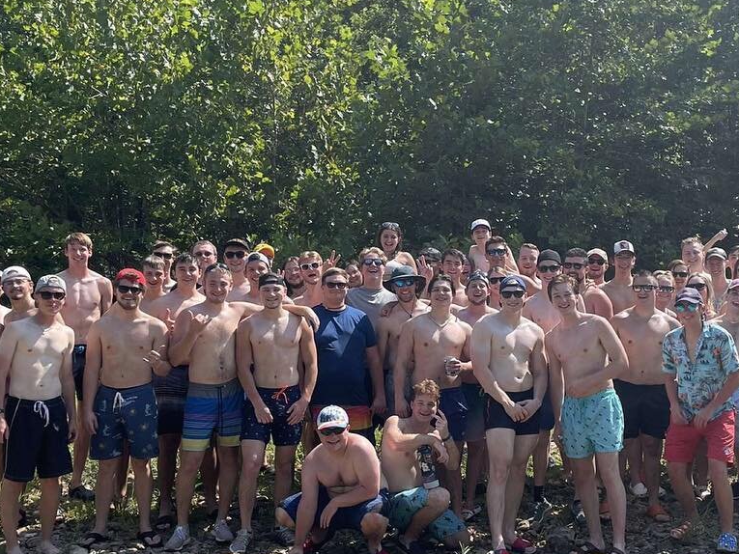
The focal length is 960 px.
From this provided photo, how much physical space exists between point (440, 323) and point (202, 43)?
358 inches

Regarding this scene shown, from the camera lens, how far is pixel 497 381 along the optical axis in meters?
6.89

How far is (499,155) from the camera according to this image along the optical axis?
14.9 m

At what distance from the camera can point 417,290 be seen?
26.5 ft

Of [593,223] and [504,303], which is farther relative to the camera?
[593,223]

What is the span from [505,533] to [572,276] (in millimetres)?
2346

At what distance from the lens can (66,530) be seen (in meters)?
7.56

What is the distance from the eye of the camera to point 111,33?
1452cm

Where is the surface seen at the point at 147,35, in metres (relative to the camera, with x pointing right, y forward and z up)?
(-3.28, 14.70, 3.59)

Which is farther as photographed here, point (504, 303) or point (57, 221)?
point (57, 221)

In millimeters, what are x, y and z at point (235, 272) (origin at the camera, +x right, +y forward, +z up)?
(-1181, 8643, 33)

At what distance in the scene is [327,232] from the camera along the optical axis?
15.4m

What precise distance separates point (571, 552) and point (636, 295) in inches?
83.0

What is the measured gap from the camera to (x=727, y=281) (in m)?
9.11

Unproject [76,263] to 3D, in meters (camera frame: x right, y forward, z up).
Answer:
(-2.36, 8.01, 0.10)

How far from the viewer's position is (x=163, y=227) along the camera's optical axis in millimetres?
15634

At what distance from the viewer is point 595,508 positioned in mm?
6895

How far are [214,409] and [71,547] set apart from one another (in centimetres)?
142

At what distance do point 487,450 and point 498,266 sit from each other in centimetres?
190

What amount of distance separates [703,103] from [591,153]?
206 centimetres

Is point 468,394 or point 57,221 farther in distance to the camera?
point 57,221
